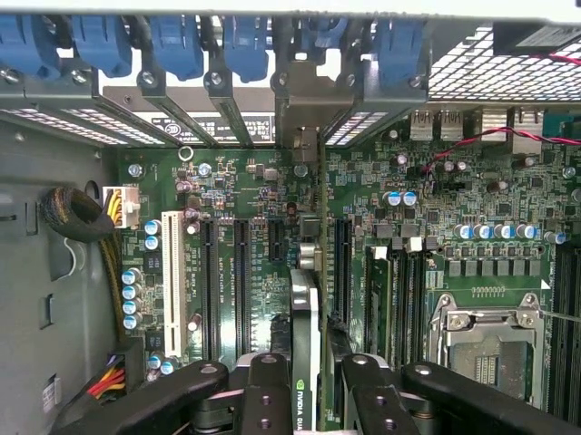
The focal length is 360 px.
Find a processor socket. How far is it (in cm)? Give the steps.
Pixel: (493, 346)
Edges: (428, 347), (543, 350)
Size in pixels = sqrt((543 - 428)^2 + (350 - 347)^2) = 115 px
Real size ≈ 7.7 cm
Distance = focal length * real size / size in pixels = 360 * 7.7 / 115 = 24.1 cm
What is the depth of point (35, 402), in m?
0.153
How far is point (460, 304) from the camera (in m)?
0.228
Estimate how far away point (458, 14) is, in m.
0.069
